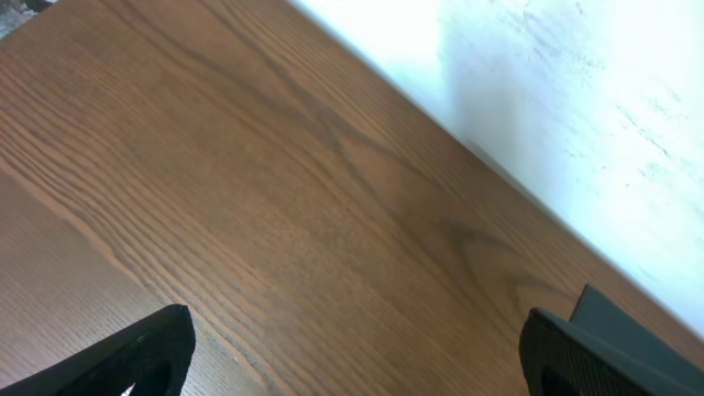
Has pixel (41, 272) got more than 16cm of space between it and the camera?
Yes

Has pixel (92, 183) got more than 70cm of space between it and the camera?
No

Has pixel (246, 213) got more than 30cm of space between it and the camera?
Yes

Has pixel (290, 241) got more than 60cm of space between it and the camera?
No

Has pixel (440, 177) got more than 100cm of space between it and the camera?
No

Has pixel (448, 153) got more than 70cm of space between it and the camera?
No

